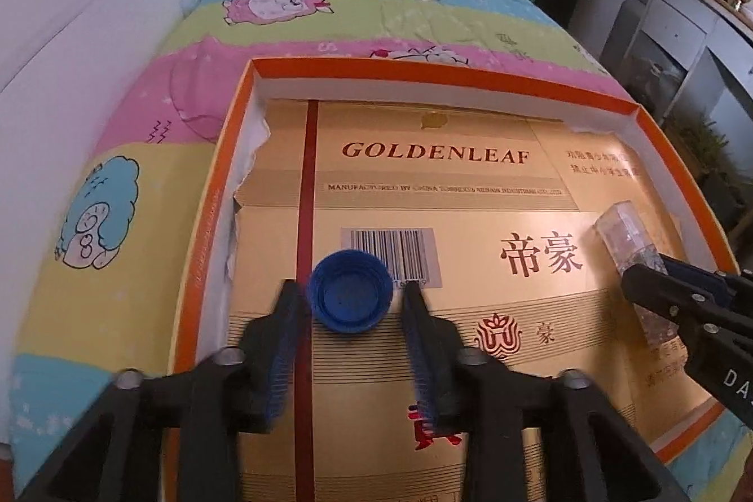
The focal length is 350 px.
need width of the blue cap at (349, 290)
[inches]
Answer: ~1.2 in
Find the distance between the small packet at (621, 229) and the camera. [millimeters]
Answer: ~145 mm
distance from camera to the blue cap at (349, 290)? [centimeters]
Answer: ~12.8 cm
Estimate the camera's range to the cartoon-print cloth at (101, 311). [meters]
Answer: ~0.120 m
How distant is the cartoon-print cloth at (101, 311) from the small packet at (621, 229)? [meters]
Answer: ~0.258 m
